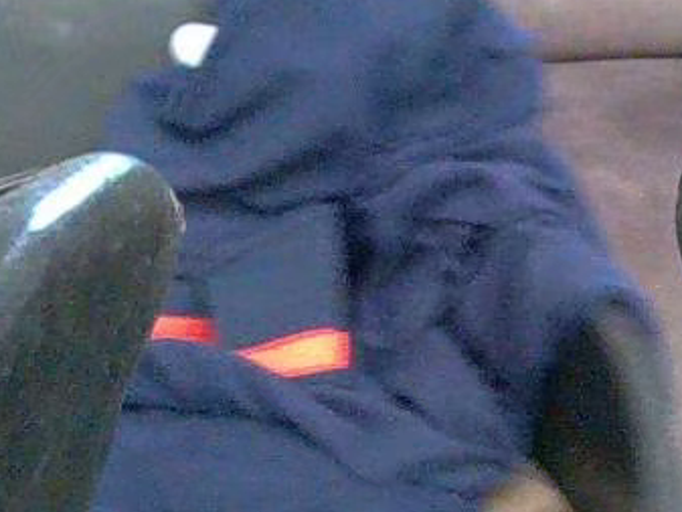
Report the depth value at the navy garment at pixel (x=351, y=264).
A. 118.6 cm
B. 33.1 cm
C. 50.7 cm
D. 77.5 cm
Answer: B
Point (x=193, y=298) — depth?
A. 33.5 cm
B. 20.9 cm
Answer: A
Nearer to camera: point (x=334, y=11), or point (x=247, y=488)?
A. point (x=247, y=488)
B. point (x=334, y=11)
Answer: A
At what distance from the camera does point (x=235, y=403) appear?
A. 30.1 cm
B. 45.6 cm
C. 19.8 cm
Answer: A
